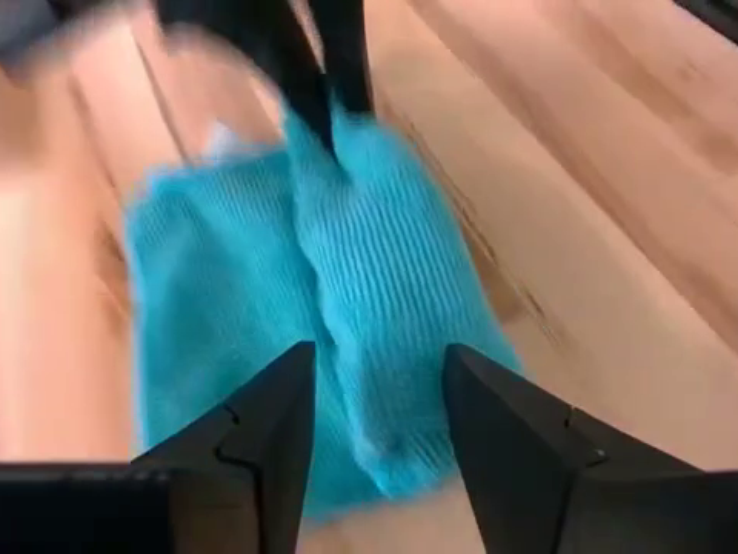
Operator: What depth does the camera see the spot at pixel (257, 440) at, in millimetres?
Robot: 63
Operator: What depth does the camera see the spot at pixel (494, 130) at, in millimetres?
Robot: 210
Operator: What depth does the camera see the spot at pixel (54, 228) at, in millimetres?
Robot: 204
Operator: What depth does the camera see the spot at pixel (129, 354) at, in millimetres?
Robot: 172
Operator: What depth does the camera see the spot at pixel (512, 70) at, in millimetres?
Robot: 226
